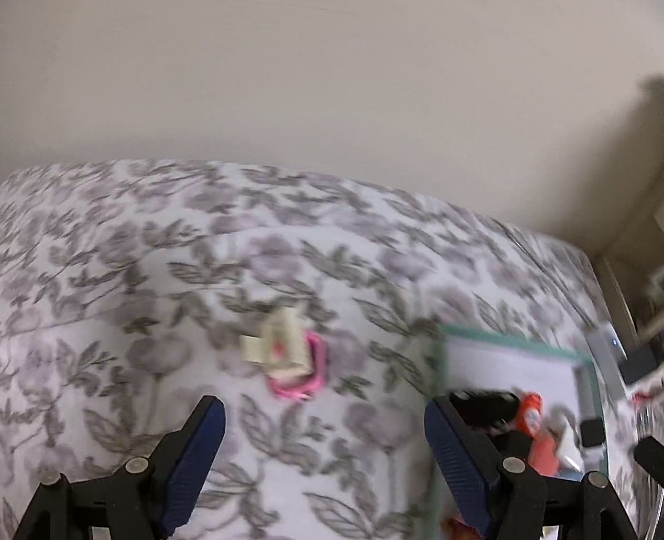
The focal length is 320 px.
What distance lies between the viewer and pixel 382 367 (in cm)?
29.1

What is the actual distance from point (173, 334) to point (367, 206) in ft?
0.973

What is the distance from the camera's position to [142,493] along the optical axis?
55mm

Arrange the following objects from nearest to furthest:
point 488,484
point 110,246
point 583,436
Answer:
point 488,484 → point 583,436 → point 110,246

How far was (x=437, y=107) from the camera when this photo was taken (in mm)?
402

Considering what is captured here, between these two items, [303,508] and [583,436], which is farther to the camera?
[583,436]

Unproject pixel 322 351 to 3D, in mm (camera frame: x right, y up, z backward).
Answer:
(-9, -71, -274)

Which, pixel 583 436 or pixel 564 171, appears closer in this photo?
pixel 583 436

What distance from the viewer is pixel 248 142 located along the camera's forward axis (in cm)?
46.7

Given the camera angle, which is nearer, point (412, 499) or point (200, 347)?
point (412, 499)

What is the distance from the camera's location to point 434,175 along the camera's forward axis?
47.9 centimetres

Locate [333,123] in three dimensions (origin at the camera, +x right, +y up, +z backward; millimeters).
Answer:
(3, 216, -440)

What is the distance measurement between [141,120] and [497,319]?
612 mm

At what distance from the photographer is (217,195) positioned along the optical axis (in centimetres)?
42.0

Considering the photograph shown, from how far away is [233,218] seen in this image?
1.289ft

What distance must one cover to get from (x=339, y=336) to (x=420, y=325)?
8.9 centimetres

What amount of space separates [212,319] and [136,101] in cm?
41.1

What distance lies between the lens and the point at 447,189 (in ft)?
1.611

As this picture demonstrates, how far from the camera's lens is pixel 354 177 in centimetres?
49.5

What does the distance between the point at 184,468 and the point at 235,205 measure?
0.380 metres

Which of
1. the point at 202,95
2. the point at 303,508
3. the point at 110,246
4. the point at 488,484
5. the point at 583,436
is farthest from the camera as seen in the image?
the point at 202,95

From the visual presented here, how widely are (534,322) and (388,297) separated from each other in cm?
20.8

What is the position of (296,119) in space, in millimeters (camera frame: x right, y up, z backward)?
(-50, 224, -439)
